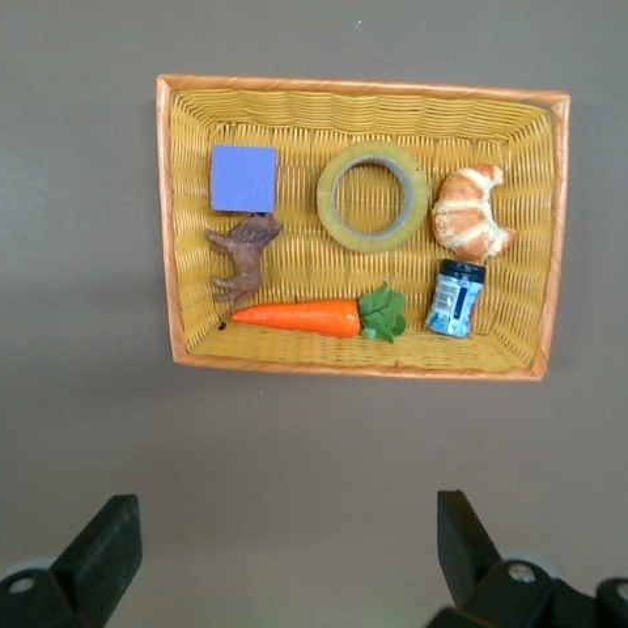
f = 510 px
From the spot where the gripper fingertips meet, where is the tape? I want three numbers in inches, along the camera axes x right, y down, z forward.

(0.6, -7.0, 13.5)

